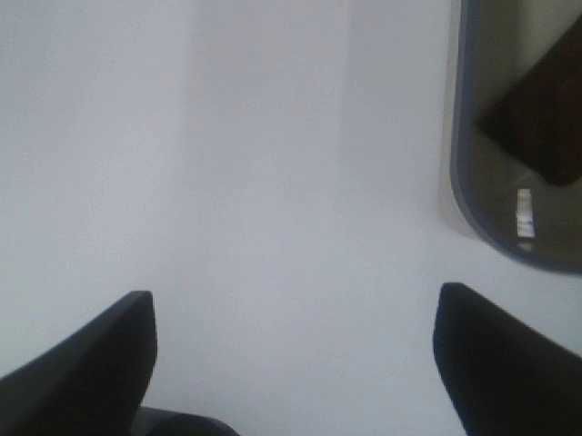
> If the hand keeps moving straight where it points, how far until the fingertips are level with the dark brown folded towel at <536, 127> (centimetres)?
Estimated 26.8 centimetres.
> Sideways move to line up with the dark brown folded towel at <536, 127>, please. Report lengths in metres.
Something like 0.207 metres to the right.
